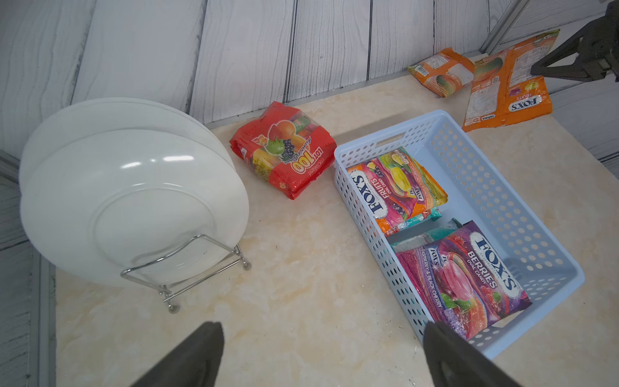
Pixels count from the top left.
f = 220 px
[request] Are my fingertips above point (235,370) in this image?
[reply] yes
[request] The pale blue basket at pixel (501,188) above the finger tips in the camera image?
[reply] yes
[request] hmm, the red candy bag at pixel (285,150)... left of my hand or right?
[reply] left
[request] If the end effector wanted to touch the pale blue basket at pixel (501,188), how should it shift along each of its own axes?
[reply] right by 314 mm, down by 54 mm, forward by 278 mm
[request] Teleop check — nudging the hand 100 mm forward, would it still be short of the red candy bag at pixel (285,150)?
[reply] yes
